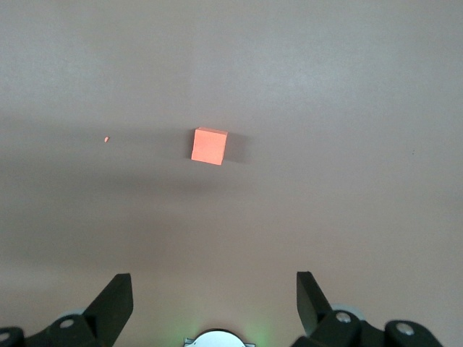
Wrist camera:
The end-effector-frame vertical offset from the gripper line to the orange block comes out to 8.1 cm up.
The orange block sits 54.0 cm from the camera.
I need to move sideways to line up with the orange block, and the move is 3.0 cm left.
